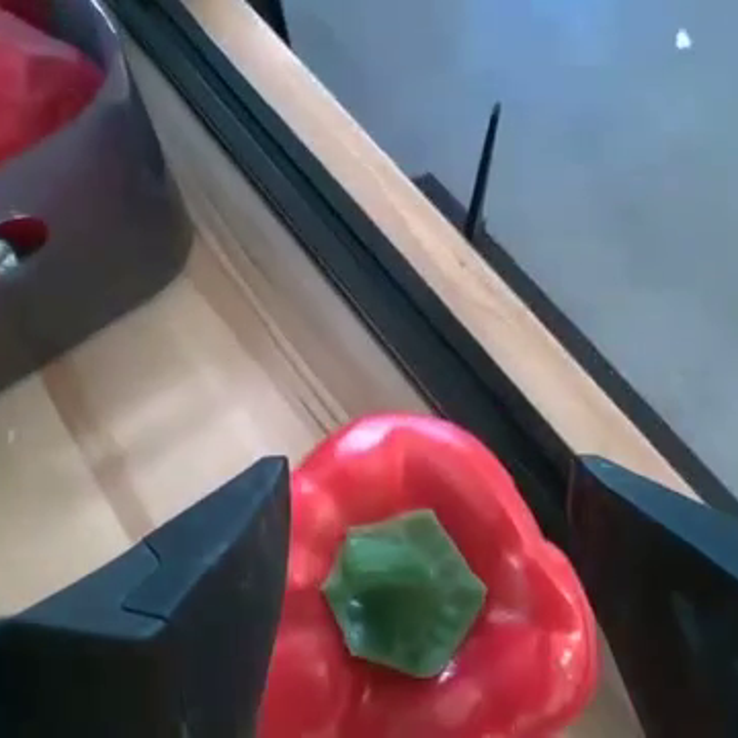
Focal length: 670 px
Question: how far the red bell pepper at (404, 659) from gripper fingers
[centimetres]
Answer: about 3.0 centimetres

